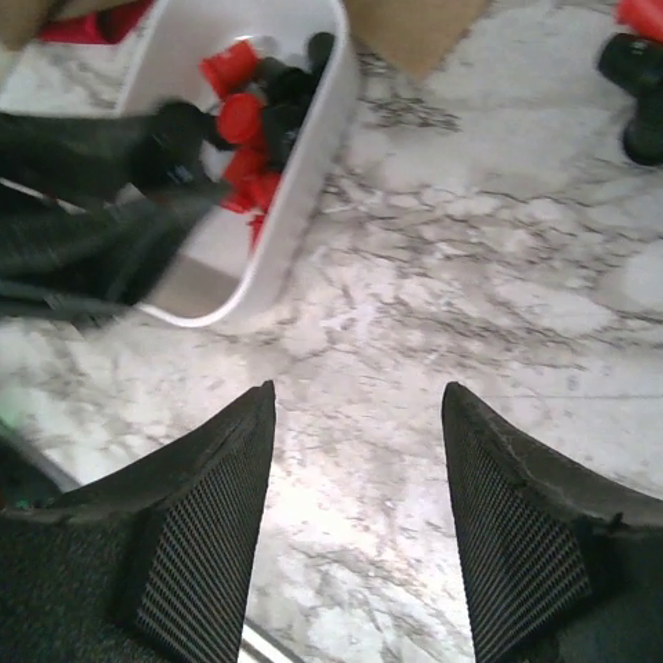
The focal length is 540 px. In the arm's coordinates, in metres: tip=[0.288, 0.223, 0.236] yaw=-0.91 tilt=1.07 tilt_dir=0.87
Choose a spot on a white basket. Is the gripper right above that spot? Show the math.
White basket: pixel (214, 283)
Going straight down, the gripper lands at: (479, 412)
Gap right in the image ≈ -0.202 m
Gap up in the image ≈ 0.102 m
Image right, in the arm's axes = (cos(yaw), sin(yaw)) = (cos(-0.91), sin(-0.91)) = (0.614, -0.790)
Image up, in the arm's axes = (-sin(yaw), cos(yaw)) = (0.790, 0.614)
Move = gap right × image right + gap up × image up = -0.202 × (0.614, -0.790) + 0.102 × (0.790, 0.614) = (-0.043, 0.222) m
Goal = tip + move = (0.288, 0.223) + (-0.043, 0.222) = (0.245, 0.445) m
Distance to move = √((-0.043)² + 0.222²) = 0.226 m
Lined up (within 0.02 m)? 0.226 ≥ 0.02, so no
